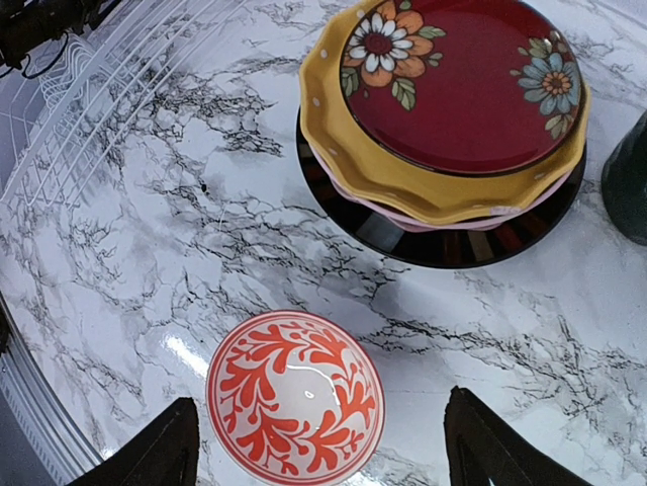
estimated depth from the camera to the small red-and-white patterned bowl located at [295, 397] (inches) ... 9.1
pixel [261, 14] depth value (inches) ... 13.6
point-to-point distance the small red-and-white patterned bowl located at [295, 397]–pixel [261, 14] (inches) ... 15.5
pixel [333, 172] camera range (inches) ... 8.3
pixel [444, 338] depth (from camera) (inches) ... 8.8
